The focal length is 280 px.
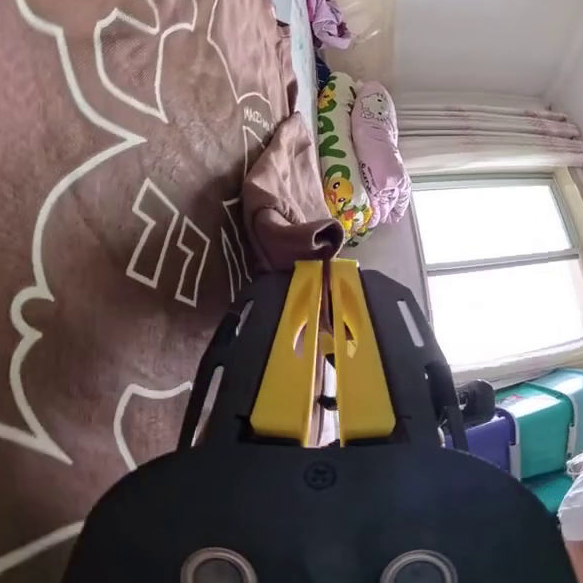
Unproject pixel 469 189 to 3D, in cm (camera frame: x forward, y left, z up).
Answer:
(205.6, -157.6, 88.2)

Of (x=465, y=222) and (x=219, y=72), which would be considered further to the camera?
(x=465, y=222)

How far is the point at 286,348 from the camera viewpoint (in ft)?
0.28

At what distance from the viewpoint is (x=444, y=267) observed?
192.1 cm

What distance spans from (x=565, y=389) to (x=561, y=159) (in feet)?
6.94

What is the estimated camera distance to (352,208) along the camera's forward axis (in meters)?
1.35

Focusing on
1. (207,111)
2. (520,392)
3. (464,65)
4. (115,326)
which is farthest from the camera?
(464,65)

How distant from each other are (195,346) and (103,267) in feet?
0.25

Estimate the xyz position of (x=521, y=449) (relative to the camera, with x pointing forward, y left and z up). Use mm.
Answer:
(844, -944, -724)

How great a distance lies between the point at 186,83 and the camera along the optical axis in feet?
0.47

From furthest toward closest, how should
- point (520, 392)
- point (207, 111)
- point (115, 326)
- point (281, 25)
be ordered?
point (520, 392) > point (281, 25) > point (207, 111) > point (115, 326)

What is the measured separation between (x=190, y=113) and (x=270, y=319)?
14.9 centimetres

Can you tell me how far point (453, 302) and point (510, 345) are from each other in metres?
0.57

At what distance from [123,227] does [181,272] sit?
1.85 inches

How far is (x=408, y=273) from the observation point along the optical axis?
5.919ft

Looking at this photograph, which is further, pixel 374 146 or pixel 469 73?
pixel 469 73

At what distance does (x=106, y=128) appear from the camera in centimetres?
9.0

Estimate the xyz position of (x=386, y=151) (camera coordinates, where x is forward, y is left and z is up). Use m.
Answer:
(1.269, -0.481, 0.717)

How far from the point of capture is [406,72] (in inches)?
73.14

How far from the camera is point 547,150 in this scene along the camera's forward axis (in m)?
1.59

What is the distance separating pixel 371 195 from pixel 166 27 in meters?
1.34

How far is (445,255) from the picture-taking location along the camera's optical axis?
1972 millimetres

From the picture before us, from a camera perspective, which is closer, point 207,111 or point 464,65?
point 207,111
